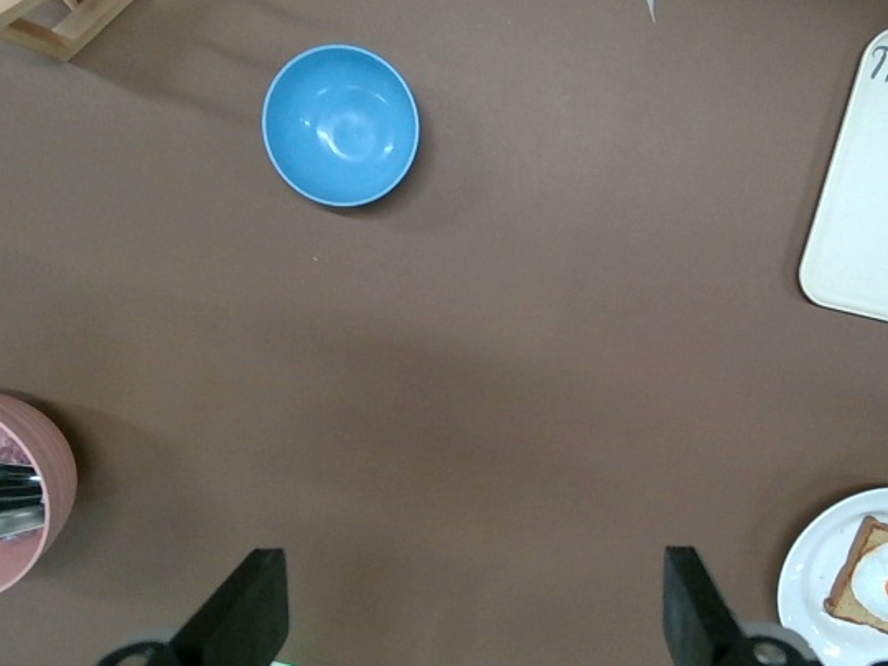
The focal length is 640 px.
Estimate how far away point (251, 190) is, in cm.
60.2
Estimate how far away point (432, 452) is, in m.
0.646
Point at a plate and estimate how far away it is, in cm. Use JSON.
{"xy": [847, 648], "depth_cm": 67.2}
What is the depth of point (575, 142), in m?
0.600
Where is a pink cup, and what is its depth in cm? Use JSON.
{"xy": [12, 558], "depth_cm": 59.5}
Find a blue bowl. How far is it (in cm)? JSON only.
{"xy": [341, 126], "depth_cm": 57.9}
